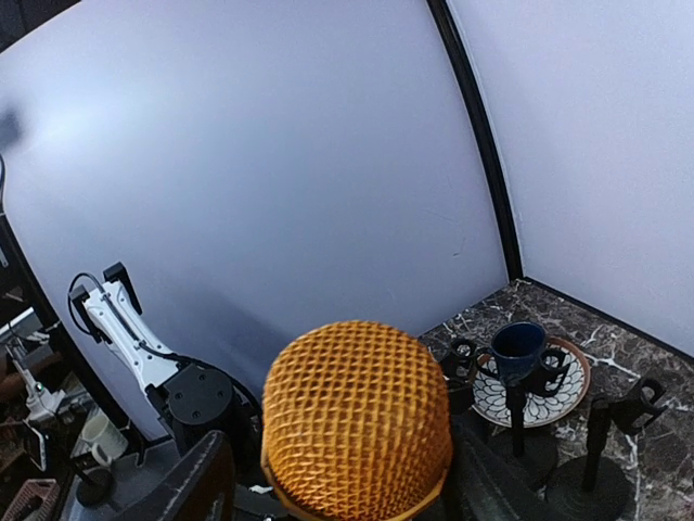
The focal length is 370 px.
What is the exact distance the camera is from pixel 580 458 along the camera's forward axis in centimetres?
36.5

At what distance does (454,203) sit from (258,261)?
443mm

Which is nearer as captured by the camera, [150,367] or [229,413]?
[229,413]

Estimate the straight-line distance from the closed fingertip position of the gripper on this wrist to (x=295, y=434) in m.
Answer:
0.030

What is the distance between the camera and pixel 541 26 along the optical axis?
18.42 inches

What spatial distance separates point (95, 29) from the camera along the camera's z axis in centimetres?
50.3

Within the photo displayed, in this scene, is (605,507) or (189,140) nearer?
(605,507)

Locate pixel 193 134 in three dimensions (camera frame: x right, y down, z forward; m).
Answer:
(-0.262, -0.232, 0.617)

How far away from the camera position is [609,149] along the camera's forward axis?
46.5 cm

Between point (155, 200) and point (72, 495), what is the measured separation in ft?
2.411

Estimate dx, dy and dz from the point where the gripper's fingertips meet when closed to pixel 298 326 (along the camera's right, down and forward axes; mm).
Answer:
(-81, 84, 674)

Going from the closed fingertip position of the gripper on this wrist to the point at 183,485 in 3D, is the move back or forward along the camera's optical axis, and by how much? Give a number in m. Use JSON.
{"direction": "back", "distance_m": 0.035}

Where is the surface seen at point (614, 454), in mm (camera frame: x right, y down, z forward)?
(371, 258, 354)

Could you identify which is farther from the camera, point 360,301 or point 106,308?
point 360,301

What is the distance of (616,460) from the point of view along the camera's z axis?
13.56 inches

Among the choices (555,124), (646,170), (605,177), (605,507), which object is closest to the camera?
(605,507)

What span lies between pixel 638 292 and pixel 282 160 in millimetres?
703

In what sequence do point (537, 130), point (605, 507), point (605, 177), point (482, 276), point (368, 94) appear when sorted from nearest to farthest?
point (605, 507) → point (605, 177) → point (537, 130) → point (368, 94) → point (482, 276)

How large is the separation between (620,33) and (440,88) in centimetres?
41.9

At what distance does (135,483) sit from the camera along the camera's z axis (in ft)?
2.032

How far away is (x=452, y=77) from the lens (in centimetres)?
72.0

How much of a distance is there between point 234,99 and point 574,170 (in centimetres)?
63.3

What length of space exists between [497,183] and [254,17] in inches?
24.77

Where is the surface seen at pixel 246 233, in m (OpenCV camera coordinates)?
(-0.172, -0.052, 0.692)

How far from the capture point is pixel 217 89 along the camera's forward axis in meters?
0.607

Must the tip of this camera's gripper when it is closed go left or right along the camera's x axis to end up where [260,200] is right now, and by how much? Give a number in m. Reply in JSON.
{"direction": "left", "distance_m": 0.144}

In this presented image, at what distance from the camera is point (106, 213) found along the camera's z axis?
606 millimetres
